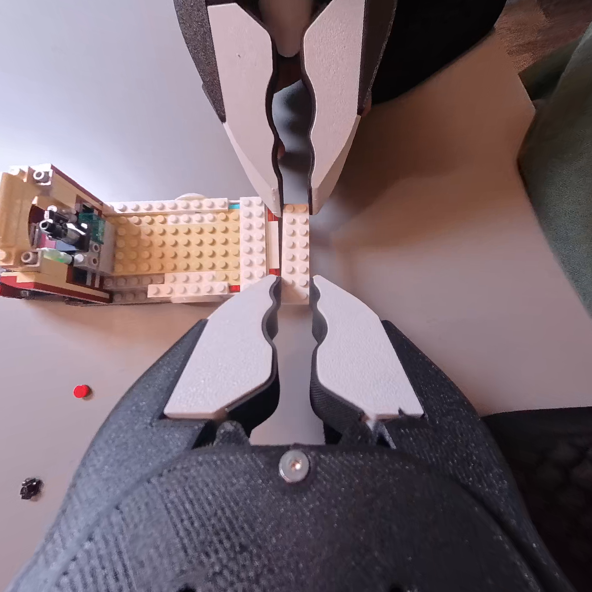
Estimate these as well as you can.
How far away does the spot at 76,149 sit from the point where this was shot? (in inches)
7.6
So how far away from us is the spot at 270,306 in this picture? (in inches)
4.0
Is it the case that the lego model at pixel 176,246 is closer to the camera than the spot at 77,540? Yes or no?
no
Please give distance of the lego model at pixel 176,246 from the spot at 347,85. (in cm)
12.9
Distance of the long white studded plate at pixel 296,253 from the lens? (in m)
0.148
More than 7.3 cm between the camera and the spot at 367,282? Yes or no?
yes
